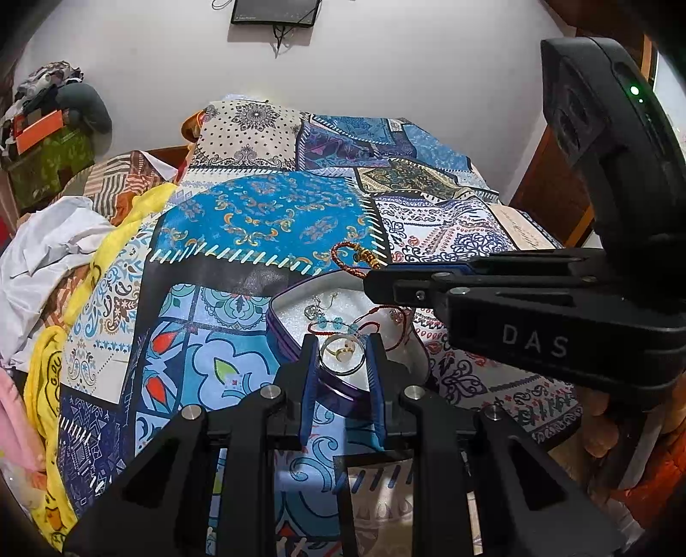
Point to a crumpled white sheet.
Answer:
(46, 248)

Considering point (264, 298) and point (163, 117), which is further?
point (163, 117)

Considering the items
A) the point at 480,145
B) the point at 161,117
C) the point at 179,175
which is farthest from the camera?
the point at 480,145

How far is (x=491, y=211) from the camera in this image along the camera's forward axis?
0.31m

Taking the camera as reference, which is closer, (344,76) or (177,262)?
(177,262)

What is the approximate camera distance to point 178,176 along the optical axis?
49.6cm

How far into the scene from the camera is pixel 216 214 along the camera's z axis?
21.8 cm

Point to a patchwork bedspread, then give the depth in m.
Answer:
(266, 219), 0.248 m

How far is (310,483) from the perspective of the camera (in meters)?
0.10

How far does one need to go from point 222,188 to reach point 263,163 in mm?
243

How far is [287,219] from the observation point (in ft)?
0.85

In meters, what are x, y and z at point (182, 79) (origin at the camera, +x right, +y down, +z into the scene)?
(-0.821, -0.998, 0.856)

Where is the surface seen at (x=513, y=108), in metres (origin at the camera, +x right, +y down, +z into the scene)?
(1.250, -1.234, 1.344)

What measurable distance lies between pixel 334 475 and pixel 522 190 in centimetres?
239.4

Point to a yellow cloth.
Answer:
(124, 223)

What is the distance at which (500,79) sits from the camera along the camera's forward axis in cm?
116.9

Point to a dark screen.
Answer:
(274, 11)

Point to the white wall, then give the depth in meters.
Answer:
(407, 64), 1.087 meters

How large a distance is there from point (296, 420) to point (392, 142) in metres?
0.78

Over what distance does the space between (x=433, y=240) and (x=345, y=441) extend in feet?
0.74

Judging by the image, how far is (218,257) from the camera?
19.4 cm

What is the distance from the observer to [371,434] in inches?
5.21
